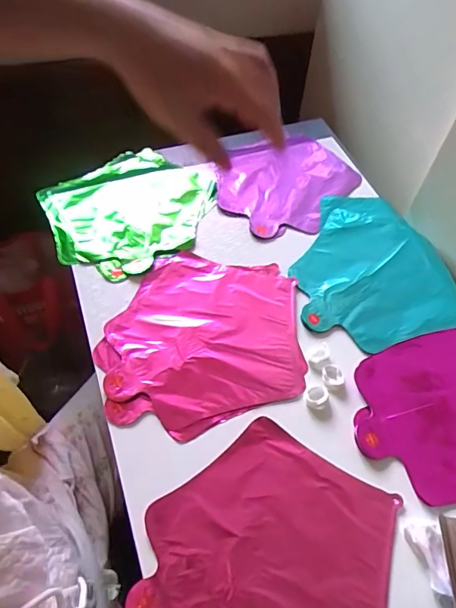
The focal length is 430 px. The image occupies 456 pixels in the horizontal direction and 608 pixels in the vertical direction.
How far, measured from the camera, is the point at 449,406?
0.508 meters

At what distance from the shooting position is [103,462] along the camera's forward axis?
0.661m

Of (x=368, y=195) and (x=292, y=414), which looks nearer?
(x=292, y=414)

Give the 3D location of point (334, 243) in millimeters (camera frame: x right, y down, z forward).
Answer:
(158, -90, 647)

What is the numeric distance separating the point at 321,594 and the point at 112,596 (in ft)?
0.977

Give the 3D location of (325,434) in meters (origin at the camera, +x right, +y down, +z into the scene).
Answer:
(0.108, 0.146, 0.486)

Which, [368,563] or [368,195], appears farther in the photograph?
[368,195]

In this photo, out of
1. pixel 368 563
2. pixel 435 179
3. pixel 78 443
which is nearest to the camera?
pixel 368 563

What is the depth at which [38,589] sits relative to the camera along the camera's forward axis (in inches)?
10.51

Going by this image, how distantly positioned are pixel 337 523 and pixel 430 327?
0.276m

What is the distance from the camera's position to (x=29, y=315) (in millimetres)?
1099

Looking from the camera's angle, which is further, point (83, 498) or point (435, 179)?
point (435, 179)

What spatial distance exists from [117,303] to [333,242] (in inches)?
12.78

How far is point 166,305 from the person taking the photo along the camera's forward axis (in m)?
0.565

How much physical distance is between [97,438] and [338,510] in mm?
395

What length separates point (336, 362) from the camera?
522 mm

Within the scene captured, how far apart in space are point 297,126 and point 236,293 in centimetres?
43.6

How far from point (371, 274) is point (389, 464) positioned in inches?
10.19

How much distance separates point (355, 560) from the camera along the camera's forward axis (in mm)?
416

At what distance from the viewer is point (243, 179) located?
703mm

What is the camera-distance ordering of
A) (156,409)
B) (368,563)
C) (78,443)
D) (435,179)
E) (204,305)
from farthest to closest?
(435,179) → (78,443) → (204,305) → (156,409) → (368,563)

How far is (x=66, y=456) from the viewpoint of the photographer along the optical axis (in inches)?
24.90

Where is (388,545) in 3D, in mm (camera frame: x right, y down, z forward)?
(156, 236, 423)
